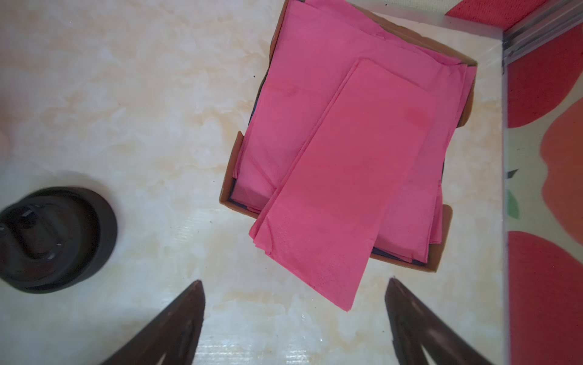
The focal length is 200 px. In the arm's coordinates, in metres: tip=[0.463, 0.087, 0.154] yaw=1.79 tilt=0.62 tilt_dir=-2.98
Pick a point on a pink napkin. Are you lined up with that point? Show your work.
Pink napkin: pixel (314, 231)
Going straight down, the gripper lands at: (289, 256)
Offset right in the picture ≈ 0.022 m
Offset up in the picture ≈ 0.017 m
Picture right, in the arm's axes = (cos(yaw), sin(yaw)) = (cos(1.79), sin(1.79)) = (-0.217, 0.976)
Picture up, in the arm's axes = (-sin(yaw), cos(yaw)) = (-0.976, -0.217)
Move = offset right · picture right + offset up · picture up = 0.022 · (-0.217, 0.976) + 0.017 · (-0.976, -0.217) = (-0.021, 0.018) m
Target = tip + move = (0.463, 0.087) + (-0.021, 0.018) = (0.442, 0.105) m
Length of the move = √((-0.021)² + 0.018²) = 0.028 m
Lined up (within 0.02 m)? 0.028 ≥ 0.02, so no
